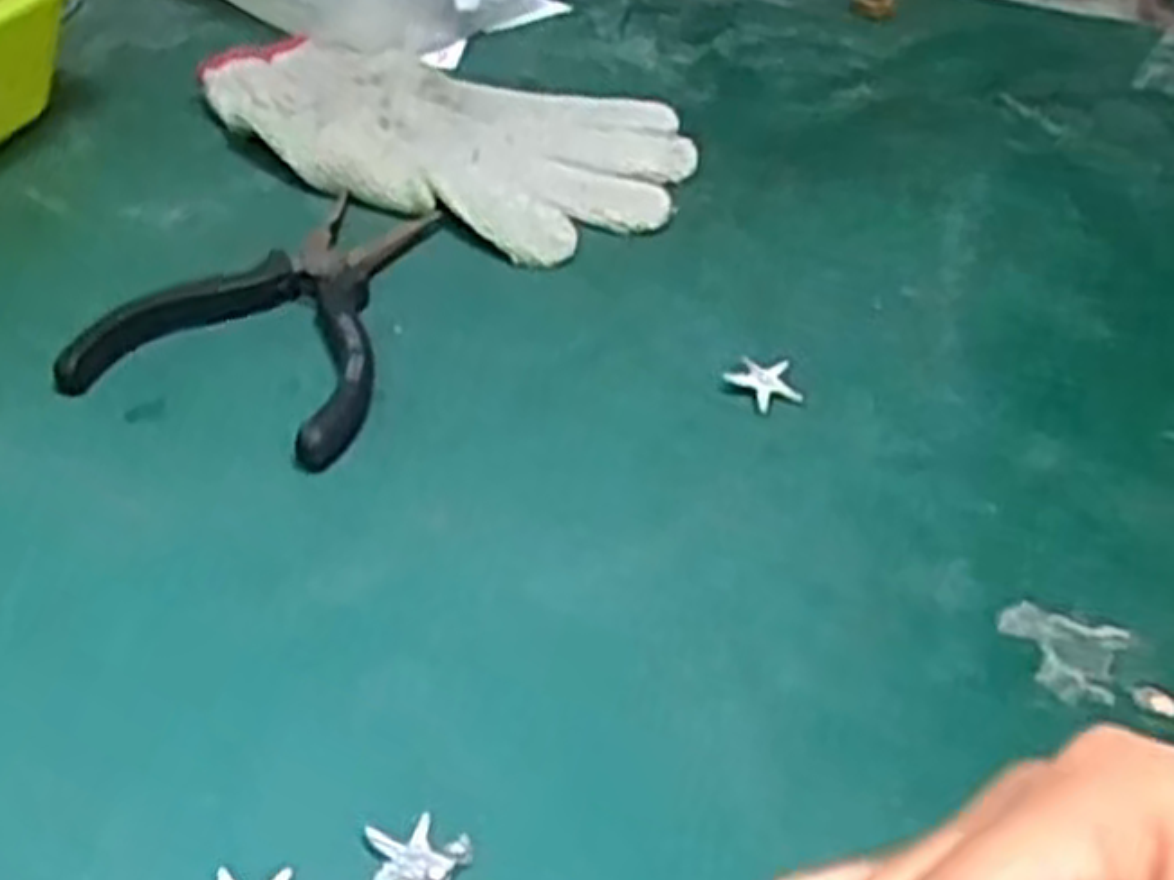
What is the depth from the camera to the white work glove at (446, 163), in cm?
60.1
